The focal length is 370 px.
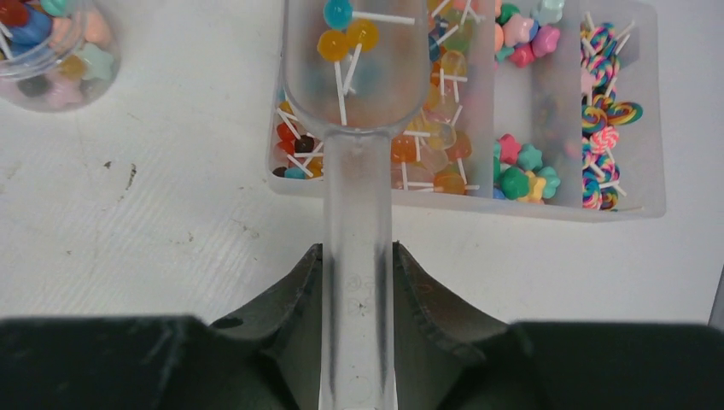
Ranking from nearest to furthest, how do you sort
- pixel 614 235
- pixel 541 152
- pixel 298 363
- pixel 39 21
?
pixel 298 363 < pixel 39 21 < pixel 541 152 < pixel 614 235

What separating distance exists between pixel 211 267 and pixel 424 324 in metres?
0.203

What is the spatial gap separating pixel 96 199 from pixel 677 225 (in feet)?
1.557

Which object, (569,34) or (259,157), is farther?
(569,34)

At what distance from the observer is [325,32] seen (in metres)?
0.148

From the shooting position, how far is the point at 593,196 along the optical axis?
27.6 cm

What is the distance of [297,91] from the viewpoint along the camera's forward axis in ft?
0.482

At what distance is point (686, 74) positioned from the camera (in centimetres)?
36.9

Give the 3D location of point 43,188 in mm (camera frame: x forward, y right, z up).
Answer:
(226, -197, 12)

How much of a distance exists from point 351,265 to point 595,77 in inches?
11.38

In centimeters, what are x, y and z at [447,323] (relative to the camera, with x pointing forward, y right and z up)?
(7.3, 1.7, -2.3)

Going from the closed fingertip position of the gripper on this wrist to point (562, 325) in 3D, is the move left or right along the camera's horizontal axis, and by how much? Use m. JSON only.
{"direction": "right", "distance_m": 0.020}

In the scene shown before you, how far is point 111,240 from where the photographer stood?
0.230 meters

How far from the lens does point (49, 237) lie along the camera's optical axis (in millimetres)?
223

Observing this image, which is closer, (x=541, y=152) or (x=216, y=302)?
(x=216, y=302)

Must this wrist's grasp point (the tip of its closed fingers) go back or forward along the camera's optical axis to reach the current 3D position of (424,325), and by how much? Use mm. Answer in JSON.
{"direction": "back", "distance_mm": 78}

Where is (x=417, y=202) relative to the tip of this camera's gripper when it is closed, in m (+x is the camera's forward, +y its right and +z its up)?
(0.124, 0.042, 0.023)

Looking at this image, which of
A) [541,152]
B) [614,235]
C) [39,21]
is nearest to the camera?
[39,21]

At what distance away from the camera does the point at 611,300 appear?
0.311 metres

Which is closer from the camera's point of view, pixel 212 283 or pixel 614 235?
pixel 212 283

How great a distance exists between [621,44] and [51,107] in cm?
42.5

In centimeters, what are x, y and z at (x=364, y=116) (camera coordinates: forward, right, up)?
(14.5, 0.1, 3.6)

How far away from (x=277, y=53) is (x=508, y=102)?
0.630 feet

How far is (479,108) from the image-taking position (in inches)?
10.21

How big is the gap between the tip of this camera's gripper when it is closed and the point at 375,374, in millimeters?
47

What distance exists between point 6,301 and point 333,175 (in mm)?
220

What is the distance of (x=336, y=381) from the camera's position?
11.8 centimetres
